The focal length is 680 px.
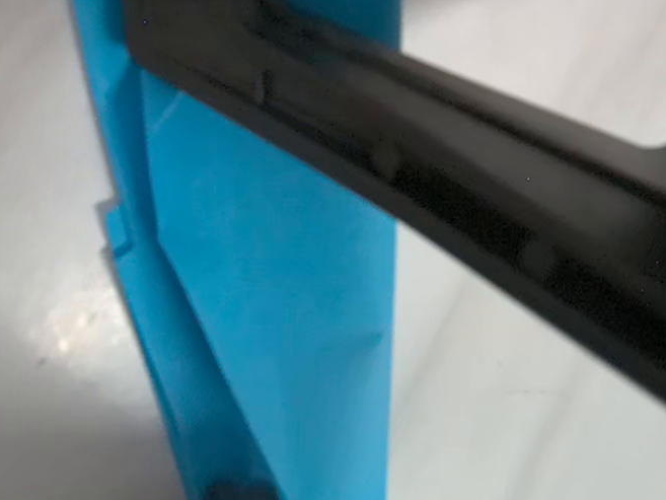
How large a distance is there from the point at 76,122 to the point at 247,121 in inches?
0.81

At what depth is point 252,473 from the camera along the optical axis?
104 millimetres

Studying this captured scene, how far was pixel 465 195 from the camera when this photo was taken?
0.208 feet

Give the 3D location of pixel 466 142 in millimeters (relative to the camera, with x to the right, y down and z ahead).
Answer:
(12, -10, 65)

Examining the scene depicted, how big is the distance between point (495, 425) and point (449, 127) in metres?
0.10

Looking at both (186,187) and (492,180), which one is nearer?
(492,180)

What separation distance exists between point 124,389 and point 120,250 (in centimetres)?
1.8

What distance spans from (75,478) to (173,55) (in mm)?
51

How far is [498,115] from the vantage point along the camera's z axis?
0.07 metres

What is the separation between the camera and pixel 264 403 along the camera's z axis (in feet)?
0.34

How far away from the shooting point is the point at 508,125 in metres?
0.07

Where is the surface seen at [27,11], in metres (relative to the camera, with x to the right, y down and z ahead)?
(-0.032, -0.023, 0.065)

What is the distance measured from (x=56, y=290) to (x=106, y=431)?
2.0cm

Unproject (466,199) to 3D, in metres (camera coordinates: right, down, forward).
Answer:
(0.012, -0.005, 0.063)

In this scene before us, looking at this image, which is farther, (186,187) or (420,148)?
(186,187)

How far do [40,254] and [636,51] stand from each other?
13.2 cm

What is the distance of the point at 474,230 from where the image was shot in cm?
6.3

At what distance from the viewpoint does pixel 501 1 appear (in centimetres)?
11.8

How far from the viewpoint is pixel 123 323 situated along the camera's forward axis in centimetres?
8.4

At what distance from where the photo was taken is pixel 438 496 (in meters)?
0.14
